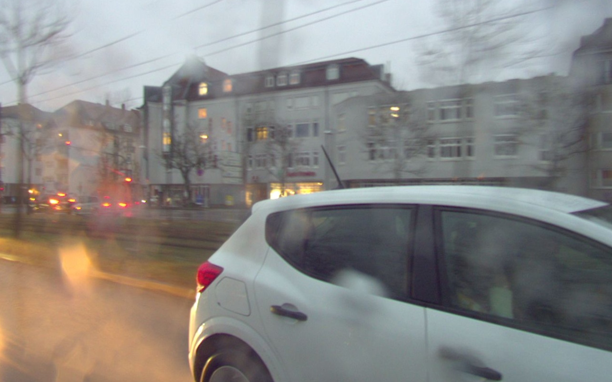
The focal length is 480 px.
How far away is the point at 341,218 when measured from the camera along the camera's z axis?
2573 mm

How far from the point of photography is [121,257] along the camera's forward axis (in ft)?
32.5

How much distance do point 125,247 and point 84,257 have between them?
290 centimetres

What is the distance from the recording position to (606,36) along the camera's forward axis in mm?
4186

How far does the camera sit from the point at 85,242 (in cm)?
1309

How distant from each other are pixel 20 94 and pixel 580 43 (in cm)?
1340

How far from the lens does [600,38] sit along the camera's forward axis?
4287mm

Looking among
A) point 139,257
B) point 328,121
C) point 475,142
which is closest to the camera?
point 139,257

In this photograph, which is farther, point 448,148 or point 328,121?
point 328,121

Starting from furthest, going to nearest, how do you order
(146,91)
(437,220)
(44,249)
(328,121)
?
(146,91) > (328,121) > (44,249) > (437,220)

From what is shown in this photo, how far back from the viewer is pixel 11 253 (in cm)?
1061

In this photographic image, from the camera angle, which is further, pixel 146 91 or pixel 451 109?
pixel 146 91

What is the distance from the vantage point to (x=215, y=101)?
198ft

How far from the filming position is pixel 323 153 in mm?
53882

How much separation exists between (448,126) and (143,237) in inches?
1317

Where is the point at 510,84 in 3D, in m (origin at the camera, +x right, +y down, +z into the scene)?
(17.02, -8.68, 40.65)

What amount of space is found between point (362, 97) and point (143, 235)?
110 feet

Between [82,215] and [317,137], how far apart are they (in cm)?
2909

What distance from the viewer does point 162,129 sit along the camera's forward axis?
6204cm

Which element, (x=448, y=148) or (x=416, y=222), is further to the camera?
(x=448, y=148)

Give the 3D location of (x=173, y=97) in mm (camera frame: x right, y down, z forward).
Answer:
(-17548, -12153, 62110)

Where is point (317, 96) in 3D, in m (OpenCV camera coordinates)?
(1.32, -10.51, 54.24)

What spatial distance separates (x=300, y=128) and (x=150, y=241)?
1678 inches
